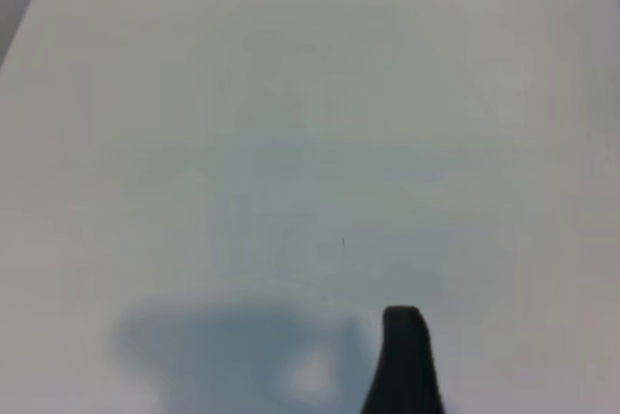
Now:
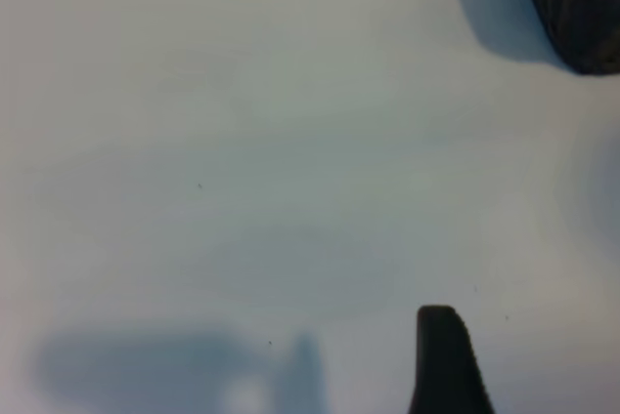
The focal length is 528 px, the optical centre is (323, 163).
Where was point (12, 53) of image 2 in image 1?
[165, 90]
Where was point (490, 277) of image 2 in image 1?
out of view
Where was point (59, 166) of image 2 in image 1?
[191, 211]
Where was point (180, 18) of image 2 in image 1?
[324, 79]
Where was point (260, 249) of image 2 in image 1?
[372, 341]
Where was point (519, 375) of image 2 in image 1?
out of view
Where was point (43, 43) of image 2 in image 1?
[194, 84]
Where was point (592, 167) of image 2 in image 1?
out of view
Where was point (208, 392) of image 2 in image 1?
out of view
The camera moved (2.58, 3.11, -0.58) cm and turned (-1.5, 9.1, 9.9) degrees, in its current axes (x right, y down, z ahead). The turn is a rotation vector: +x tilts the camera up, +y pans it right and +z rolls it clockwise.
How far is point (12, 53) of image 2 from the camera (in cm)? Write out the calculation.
In image 1: (165, 90)
Lens distortion: small
With the camera's turn undone = (165, 90) rotated by (1.5, -9.1, -9.9) degrees = (55, 108)
Parallax in y = 108 - 53 = 55 px
Pixels from centre = 108 - 163 = -55 px
Depth = (focal length · move down - pixels from centre · move ahead) / parallax = (528 · 3.11 - (-55) · (-0.58)) / 55 = (1642.08 - 31.9) / 55 = 1610.18 / 55 = 29.3 cm
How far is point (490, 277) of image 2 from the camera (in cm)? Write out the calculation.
In image 1: out of view, so can't triangulate
Depth by eye ≈ 23.6 cm
